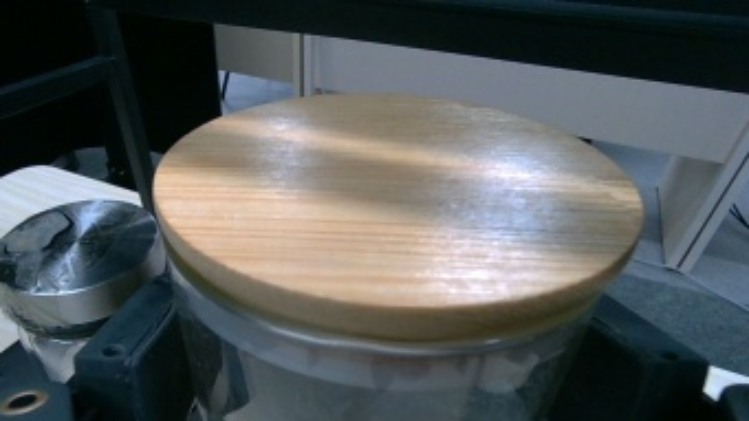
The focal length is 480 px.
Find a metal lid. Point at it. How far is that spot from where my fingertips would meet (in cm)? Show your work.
Where the fingertips would meet: pixel (354, 292), depth: about 11.2 cm
Metal lid: pixel (71, 261), depth: about 15.5 cm
Forward = object depth - fingertip depth = 15.5 - 11.2 = 4.3 cm
Right of the fingertips: about -8.8 cm
Down from the fingertips: about -0.8 cm
Total distance = sqrt(forward^2 + right^2 + down^2) = sqrt(4.3^2 + (-8.8)^2 + (-0.8)^2) = 9.8 cm
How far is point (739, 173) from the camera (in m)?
1.149
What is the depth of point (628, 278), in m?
1.338
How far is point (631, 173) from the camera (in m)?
1.814
